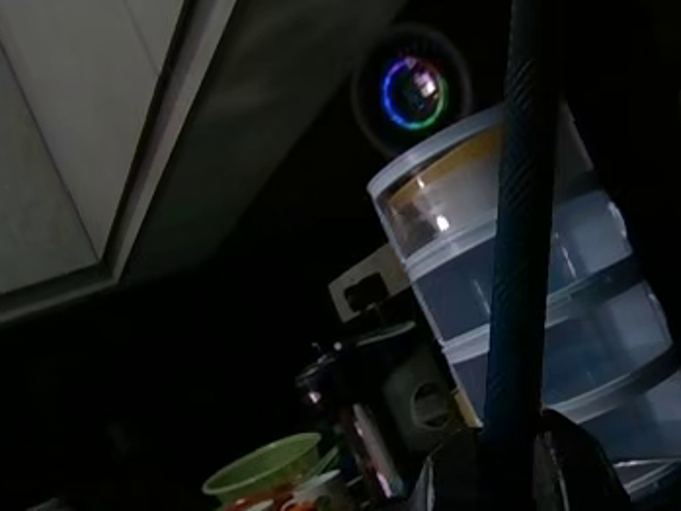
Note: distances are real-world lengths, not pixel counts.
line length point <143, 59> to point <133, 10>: 5.5 cm.
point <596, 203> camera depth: 73.3 cm.
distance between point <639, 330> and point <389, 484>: 39.4 cm.
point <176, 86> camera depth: 92.9 cm.
